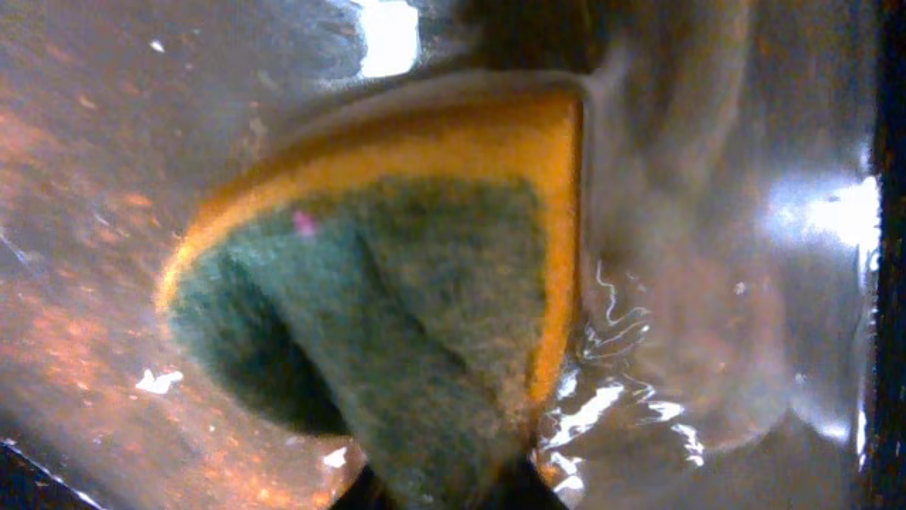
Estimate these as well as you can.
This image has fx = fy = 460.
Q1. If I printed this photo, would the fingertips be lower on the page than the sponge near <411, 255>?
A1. Yes

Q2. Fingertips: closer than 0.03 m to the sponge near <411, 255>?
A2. No

